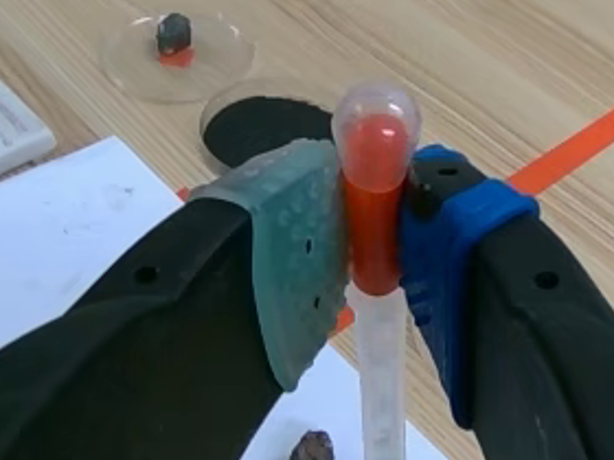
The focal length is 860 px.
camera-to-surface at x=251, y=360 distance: 0.104m
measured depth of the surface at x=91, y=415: 0.076m
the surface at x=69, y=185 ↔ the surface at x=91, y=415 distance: 0.410m
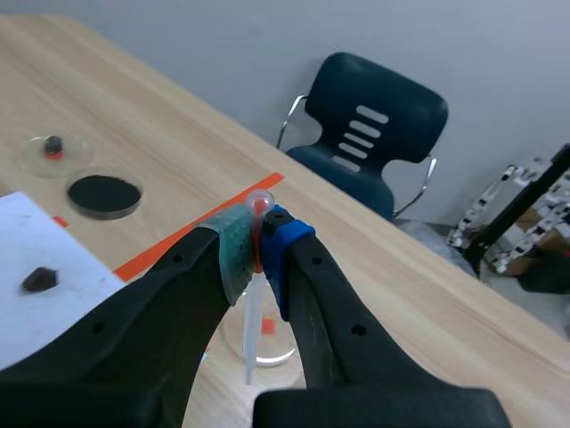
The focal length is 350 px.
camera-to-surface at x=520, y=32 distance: 1.120m
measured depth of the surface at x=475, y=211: 1.705m
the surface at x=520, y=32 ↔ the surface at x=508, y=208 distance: 0.794m
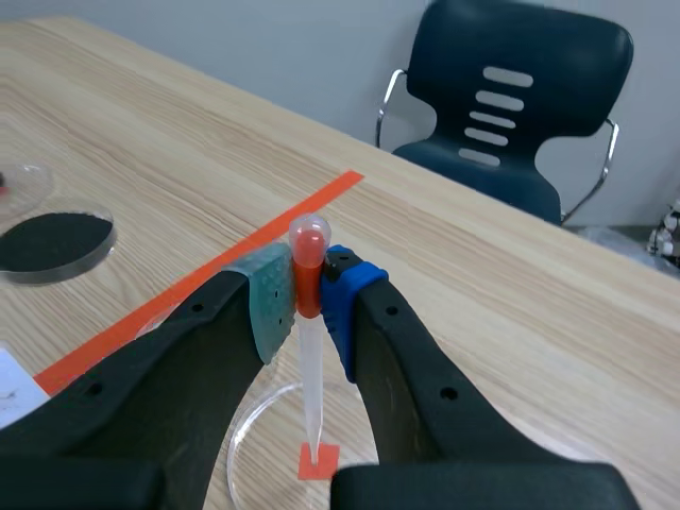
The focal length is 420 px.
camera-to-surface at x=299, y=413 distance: 0.244m
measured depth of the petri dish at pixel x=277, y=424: 0.238m
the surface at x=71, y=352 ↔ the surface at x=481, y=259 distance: 0.315m
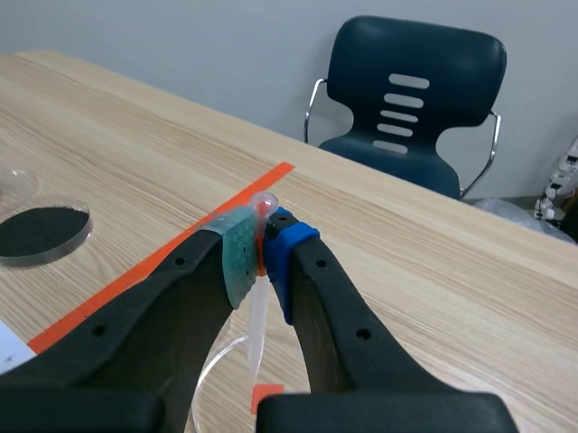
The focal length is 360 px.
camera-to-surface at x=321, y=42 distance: 1.018m
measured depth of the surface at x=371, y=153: 1.093m
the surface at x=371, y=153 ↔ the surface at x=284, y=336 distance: 0.904m
